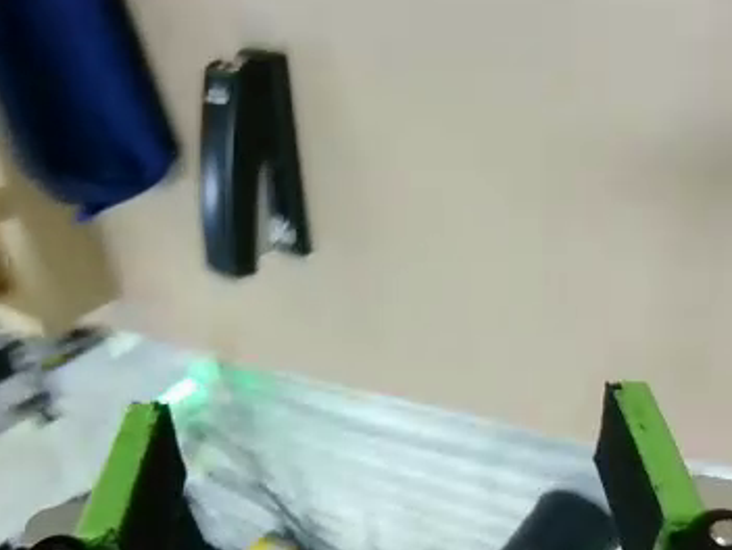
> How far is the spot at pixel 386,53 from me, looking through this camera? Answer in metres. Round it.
Around 0.33 metres.
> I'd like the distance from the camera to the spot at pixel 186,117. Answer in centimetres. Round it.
I'd say 46 centimetres.
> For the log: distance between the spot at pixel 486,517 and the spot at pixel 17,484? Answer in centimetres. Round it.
Roughly 50 centimetres in a straight line.
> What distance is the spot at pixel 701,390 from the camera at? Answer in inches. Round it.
12 inches, roughly.
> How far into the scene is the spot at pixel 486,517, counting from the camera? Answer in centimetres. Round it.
About 67 centimetres.
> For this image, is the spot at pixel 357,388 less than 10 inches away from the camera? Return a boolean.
false
